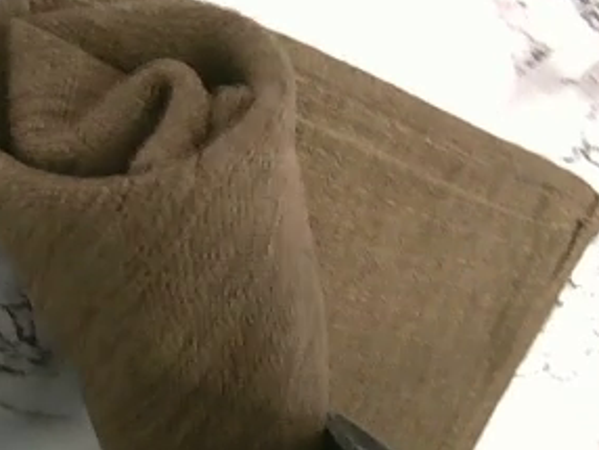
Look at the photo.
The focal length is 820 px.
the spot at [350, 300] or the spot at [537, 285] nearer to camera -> The spot at [350, 300]
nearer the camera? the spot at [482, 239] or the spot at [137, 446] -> The spot at [137, 446]
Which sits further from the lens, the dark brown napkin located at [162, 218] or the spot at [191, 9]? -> The spot at [191, 9]
